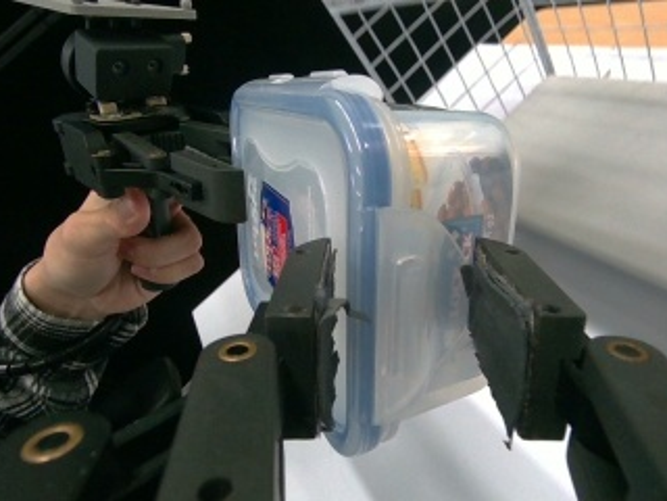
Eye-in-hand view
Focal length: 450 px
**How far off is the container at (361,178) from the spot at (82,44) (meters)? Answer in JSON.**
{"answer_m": 0.20}

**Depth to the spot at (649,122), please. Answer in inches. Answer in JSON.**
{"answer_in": 12}

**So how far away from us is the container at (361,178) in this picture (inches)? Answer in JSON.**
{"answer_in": 4}

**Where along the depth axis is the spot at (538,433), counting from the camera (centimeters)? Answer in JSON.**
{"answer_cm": 8}

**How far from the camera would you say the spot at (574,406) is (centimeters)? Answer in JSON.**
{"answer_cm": 7}

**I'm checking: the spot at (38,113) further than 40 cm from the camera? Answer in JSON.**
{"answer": true}

